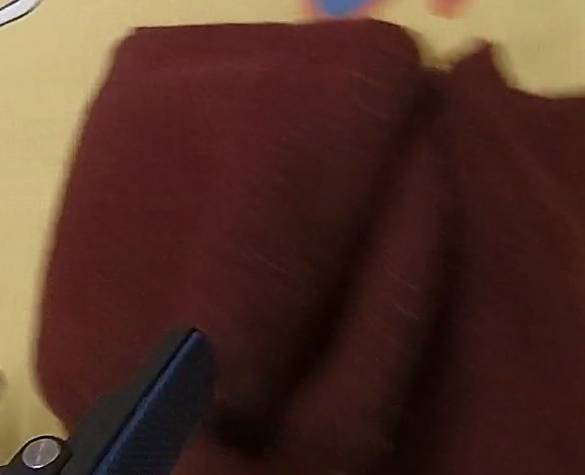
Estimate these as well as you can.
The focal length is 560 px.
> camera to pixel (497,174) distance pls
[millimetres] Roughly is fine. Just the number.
230
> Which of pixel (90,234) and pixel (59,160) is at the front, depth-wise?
pixel (90,234)
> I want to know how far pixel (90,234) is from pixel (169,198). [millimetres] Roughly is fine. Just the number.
48
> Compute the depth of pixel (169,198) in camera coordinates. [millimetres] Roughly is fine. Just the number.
249
